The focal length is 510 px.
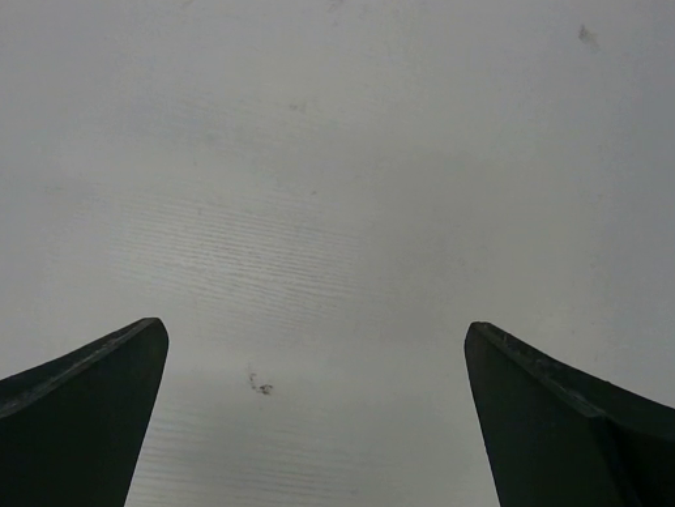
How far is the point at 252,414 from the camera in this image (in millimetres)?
311

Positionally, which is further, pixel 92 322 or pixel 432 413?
pixel 432 413

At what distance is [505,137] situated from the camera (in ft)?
1.21

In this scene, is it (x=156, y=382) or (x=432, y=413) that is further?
(x=432, y=413)

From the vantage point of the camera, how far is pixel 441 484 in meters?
0.33

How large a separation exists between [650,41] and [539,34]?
95mm

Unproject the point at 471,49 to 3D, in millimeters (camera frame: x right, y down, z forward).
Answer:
(97, -148, 374)

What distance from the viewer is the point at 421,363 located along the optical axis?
13.15 inches

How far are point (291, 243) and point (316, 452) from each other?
13.3 centimetres

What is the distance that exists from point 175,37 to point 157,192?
105mm

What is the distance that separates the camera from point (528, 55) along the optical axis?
0.38 metres

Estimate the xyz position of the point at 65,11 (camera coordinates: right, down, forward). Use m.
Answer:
(-0.174, -0.155, 0.327)

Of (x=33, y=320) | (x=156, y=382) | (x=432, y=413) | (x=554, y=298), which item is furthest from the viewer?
(x=554, y=298)

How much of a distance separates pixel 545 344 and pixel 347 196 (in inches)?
6.70

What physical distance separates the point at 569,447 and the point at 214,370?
0.26 m

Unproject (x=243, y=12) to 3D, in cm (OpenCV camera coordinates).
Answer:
(-6.3, -16.2, 34.8)

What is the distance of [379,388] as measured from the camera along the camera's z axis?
1.073 feet

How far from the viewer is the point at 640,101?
39.3 cm

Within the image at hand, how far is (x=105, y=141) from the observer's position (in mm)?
320

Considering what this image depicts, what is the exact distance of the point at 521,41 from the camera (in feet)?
1.25

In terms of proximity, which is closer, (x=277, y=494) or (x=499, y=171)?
(x=277, y=494)

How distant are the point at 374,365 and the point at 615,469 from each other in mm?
263

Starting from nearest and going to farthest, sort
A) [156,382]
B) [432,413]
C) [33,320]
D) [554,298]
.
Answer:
[156,382] < [33,320] < [432,413] < [554,298]
